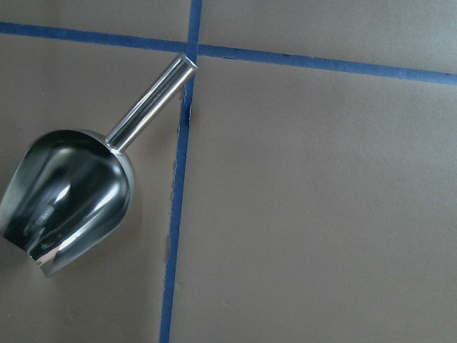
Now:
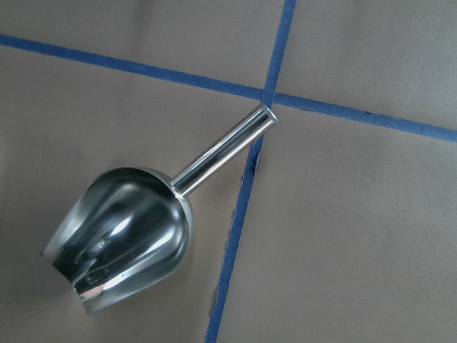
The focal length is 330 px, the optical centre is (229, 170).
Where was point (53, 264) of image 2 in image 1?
[5, 236]
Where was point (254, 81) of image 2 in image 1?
[177, 35]
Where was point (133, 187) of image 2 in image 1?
[70, 150]
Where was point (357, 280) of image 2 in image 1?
[293, 209]
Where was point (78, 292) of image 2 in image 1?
[34, 259]
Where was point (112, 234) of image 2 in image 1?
[57, 199]
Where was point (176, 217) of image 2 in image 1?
[117, 173]
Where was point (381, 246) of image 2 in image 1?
[311, 177]
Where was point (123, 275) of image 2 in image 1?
[75, 235]
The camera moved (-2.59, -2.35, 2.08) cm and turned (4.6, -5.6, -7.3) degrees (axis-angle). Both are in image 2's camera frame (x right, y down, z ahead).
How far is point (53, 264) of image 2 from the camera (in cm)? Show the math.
In image 1: (5, 236)
Lens distortion: small
With the camera's turn undone = (5, 236) rotated by (-4.6, 5.6, 7.3) degrees = (39, 233)
Parallax in y = 233 - 264 = -31 px
Pixels from centre = 233 - 170 = 63 px
Depth = (focal length × move down - pixels from centre × move ahead) / parallax = (330 × (-2.35) - 63 × 2.08) / (-31) = (-775.5 - 131.04) / (-31) = -906.54 / (-31) = 29.2 cm
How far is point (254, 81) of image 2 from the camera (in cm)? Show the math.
In image 1: (177, 35)
Lens distortion: small
With the camera's turn undone = (177, 35) rotated by (-4.6, 5.6, 7.3) degrees = (226, 63)
Parallax in x = 226 - 254 = -28 px
Pixels from centre = 226 - 229 = -3 px
Depth = (focal length × move right - pixels from centre × move ahead) / parallax = (330 × (-2.59) - (-3) × 2.08) / (-28) = (-854.7 - (-6.24)) / (-28) = -848.46 / (-28) = 30.3 cm
